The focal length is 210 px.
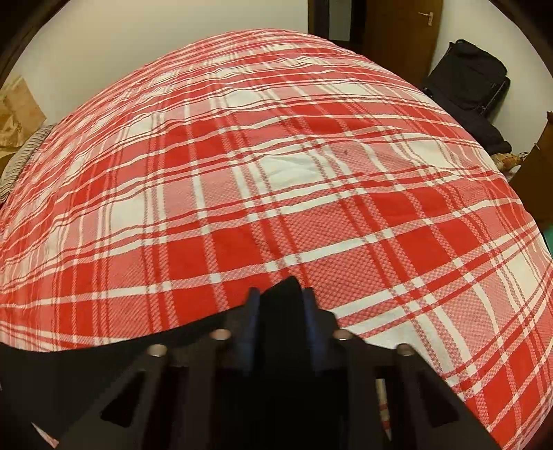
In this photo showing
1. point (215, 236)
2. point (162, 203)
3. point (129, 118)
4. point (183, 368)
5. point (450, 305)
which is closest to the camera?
point (183, 368)

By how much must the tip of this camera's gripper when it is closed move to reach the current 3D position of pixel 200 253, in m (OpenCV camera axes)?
(-0.059, -0.025, 0.023)

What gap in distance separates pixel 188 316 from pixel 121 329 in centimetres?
6.6

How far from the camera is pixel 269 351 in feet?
0.374

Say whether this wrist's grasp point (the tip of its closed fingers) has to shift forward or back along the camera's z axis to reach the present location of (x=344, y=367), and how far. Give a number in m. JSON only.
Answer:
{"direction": "back", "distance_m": 0.064}

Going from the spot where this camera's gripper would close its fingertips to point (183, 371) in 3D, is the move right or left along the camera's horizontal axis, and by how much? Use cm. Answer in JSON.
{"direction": "left", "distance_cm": 3.6}

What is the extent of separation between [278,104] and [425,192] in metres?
0.208

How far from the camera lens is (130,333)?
0.123 m

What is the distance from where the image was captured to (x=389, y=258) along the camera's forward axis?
131 mm

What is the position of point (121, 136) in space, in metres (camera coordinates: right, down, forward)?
(-0.261, -0.169, 0.251)

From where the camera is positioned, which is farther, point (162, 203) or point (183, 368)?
point (162, 203)

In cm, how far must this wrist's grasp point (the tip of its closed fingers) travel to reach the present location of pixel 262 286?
1.5

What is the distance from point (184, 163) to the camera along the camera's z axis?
7.94 inches

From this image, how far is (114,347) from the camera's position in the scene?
0.362ft

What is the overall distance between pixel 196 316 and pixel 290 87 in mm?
322

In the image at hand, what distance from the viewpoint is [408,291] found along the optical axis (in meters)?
0.116

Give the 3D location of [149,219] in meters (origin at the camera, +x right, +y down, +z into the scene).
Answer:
(-0.120, -0.018, 0.172)

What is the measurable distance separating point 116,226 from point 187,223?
0.089 m

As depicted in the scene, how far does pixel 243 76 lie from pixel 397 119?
0.916ft

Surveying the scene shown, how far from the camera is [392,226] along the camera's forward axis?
0.143 meters

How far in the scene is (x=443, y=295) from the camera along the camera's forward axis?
0.107 m

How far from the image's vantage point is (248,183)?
7.09 inches

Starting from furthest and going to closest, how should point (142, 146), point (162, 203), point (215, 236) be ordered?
point (142, 146)
point (162, 203)
point (215, 236)

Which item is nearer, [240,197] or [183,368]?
[183,368]

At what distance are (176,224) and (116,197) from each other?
0.107m

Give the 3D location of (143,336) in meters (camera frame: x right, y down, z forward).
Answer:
(-0.099, 0.071, 0.121)
